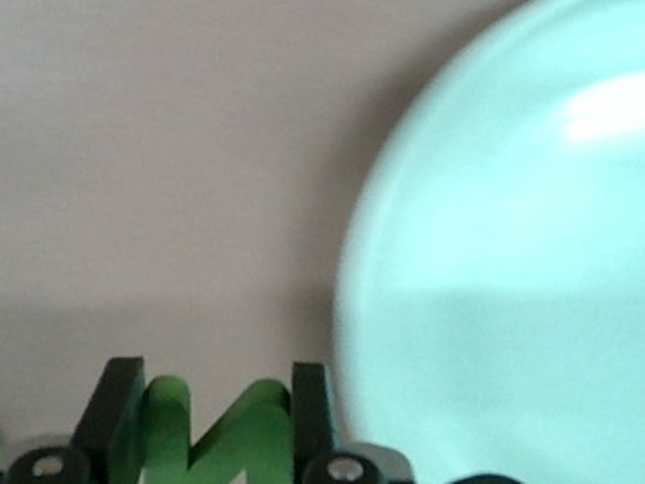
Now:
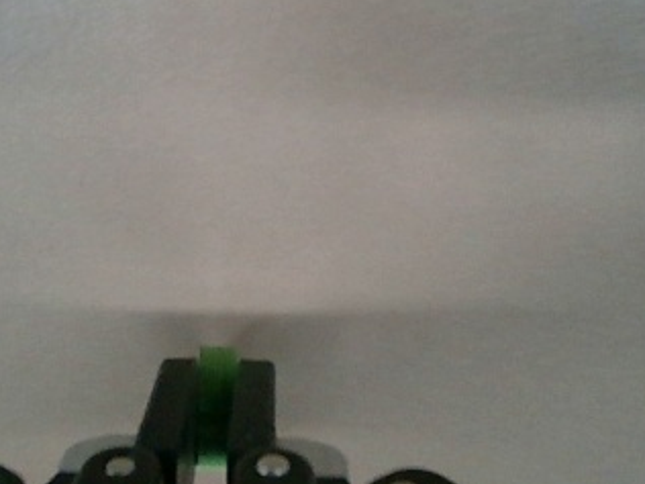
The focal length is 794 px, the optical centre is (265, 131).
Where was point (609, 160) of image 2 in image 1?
[223, 248]
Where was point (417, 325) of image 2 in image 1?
[97, 380]
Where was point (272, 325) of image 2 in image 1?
out of view
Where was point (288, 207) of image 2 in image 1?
out of view
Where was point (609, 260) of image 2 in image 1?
[233, 322]
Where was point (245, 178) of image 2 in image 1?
out of view
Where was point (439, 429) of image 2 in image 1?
hidden
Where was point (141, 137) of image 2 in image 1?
out of view
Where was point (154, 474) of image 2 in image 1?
on the gripper
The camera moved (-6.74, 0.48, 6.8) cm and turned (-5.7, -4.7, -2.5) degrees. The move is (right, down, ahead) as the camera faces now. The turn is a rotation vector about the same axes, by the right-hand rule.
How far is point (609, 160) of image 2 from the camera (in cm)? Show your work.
Same point in image 1: (223, 248)
Lens distortion: small
Corrected for the turn = (223, 248) rotated by (5.7, 4.7, 2.5) degrees = (285, 168)
Parallax in x = 285 - 609 = -324 px
Pixels from centre = 285 - 265 = 20 px
Depth = (focal length * move right - pixels from centre * move ahead) / parallax = (794 * (-6.74) - 20 * 6.8) / (-324) = (-5351.56 - 136) / (-324) = -5487.56 / (-324) = 16.9 cm
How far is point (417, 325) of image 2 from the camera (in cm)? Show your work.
Same point in image 1: (97, 380)
Lens distortion: small
Corrected for the turn = (97, 380) rotated by (5.7, 4.7, 2.5) degrees = (159, 287)
Parallax in x = 159 - 417 = -258 px
Pixels from centre = 159 - 265 = -106 px
Depth = (focal length * move right - pixels from centre * move ahead) / parallax = (794 * (-6.74) - (-106) * 6.8) / (-258) = (-5351.56 - (-720.8)) / (-258) = -4630.76 / (-258) = 17.9 cm
